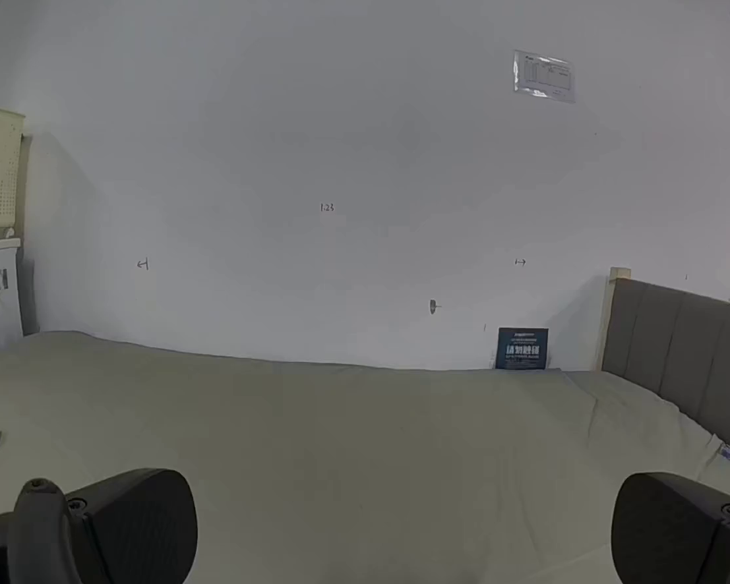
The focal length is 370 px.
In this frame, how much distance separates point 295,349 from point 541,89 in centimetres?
116.0

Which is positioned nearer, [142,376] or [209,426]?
[209,426]

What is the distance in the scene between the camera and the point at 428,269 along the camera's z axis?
3.658 ft

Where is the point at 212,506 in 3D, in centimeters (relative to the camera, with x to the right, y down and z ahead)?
(-22.7, 30.3, 45.6)

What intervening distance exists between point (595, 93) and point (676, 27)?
640 millimetres

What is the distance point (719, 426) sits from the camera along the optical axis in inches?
19.47

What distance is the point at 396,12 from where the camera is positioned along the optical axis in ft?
3.27

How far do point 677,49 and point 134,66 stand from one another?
210.1cm

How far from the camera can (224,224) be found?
1122mm

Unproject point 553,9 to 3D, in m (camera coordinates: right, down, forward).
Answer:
(0.631, -1.006, 0.956)

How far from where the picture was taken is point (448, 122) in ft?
3.44

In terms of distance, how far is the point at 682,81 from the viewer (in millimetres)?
952

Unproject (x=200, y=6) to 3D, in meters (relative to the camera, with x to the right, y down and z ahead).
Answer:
(-0.624, -1.009, 1.012)

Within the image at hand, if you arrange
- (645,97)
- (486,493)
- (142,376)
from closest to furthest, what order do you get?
(486,493), (142,376), (645,97)

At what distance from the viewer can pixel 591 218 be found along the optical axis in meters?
1.06

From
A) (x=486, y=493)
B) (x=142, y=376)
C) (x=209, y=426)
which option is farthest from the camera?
(x=142, y=376)

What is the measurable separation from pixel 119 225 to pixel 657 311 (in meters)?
1.69

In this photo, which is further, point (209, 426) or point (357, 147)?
point (357, 147)

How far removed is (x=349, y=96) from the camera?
104.8 centimetres

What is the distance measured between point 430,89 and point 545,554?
117.5 cm

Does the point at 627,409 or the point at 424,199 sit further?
the point at 424,199

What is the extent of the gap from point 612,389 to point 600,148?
0.79 meters

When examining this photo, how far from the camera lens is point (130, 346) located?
1.12m
